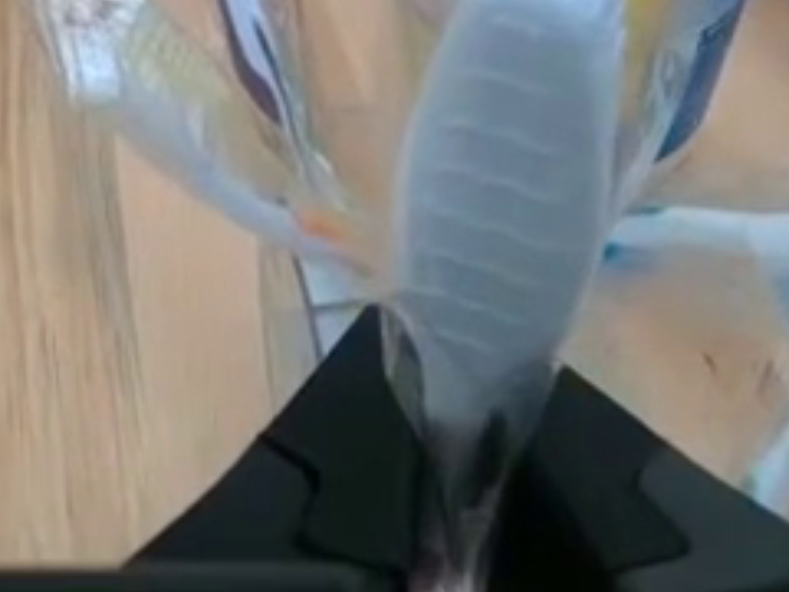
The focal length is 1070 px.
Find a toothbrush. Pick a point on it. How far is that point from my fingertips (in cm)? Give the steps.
Where the fingertips would meet: pixel (429, 349), depth ≈ 10.9 cm
Toothbrush: pixel (507, 146), depth ≈ 7.6 cm
Ahead = object depth − fingertip depth = 7.6 − 10.9 = -3.3 cm
Right of the fingertips ≈ 0.2 cm
Down from the fingertips ≈ -2.0 cm
Straight-line distance = √(ahead² + right² + down²) = √((-3.3)² + 0.2² + (-2.0)²) = 3.9 cm
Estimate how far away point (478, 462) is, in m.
0.08
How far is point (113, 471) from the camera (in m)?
0.28
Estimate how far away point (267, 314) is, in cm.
31.7
